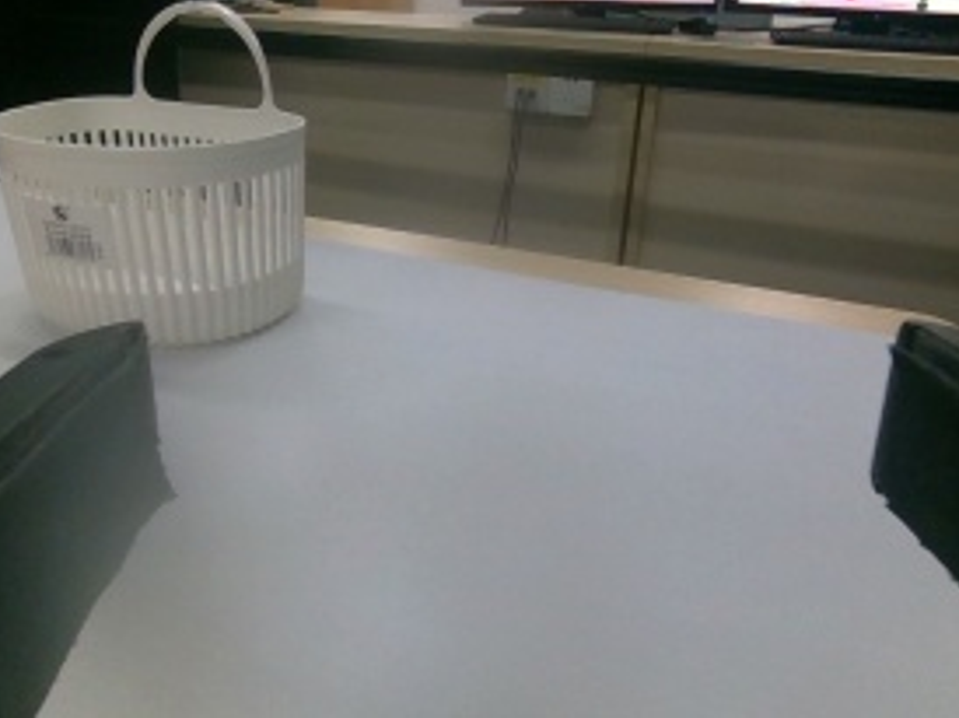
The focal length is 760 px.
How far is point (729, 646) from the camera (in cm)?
21.5
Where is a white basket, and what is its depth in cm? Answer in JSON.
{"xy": [152, 187], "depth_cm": 33.3}
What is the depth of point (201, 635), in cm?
21.4
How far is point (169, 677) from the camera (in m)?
0.202
